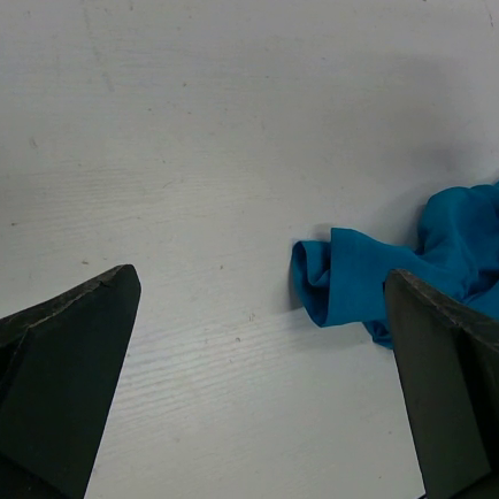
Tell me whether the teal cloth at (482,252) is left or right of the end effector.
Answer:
Looks like right.
